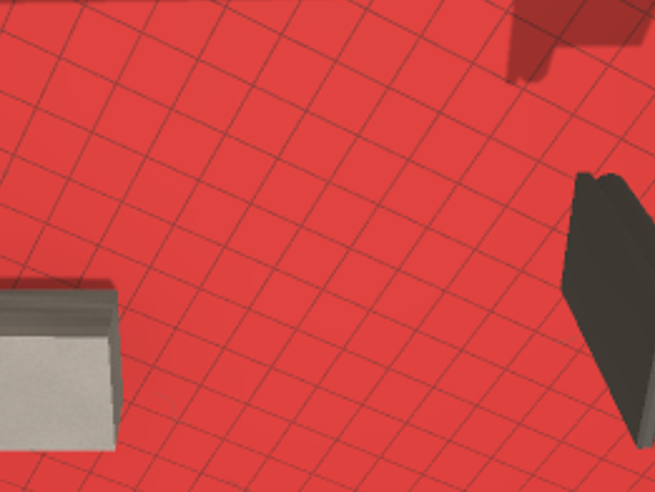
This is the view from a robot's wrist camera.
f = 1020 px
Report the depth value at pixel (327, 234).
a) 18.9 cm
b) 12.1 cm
a) 18.9 cm
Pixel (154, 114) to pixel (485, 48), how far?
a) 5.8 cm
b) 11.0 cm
a) 5.8 cm
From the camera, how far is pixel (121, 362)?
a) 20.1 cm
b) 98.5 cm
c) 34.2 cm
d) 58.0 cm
a) 20.1 cm
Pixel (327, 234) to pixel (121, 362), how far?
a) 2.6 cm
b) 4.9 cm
b) 4.9 cm
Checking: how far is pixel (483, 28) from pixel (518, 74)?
1.1 cm
